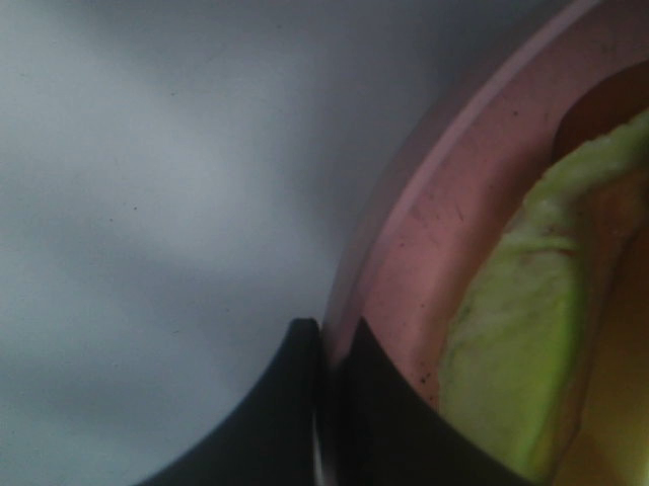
How far do you reckon the pink plate at column 435, row 224 is from the sandwich at column 528, row 343 (mm)? -> 36
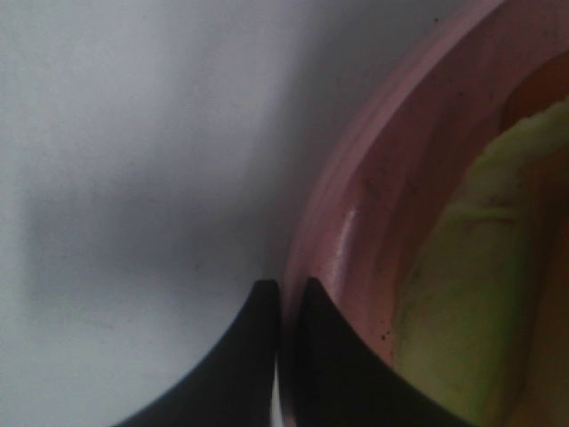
How far do you reckon the pink plate at column 373, row 178 is from the spot at column 60, row 406 (mm)? -> 114
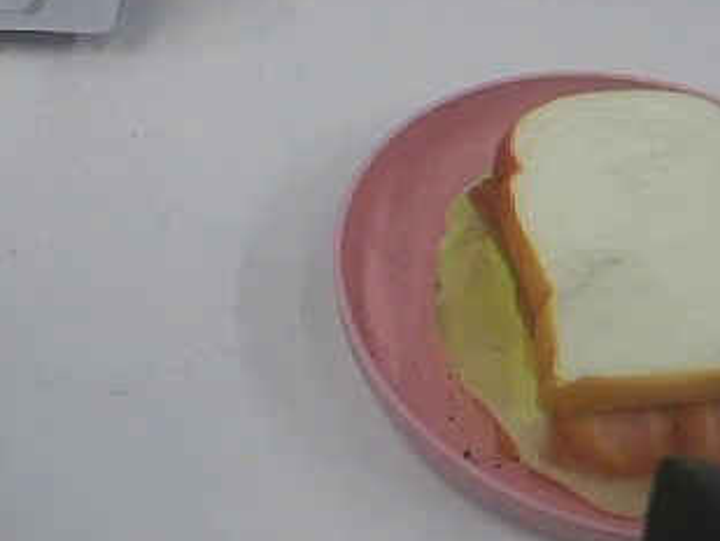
How far do you reckon the spot at column 411, row 257 is from the sandwich at column 688, row 253 (mm)? -> 100
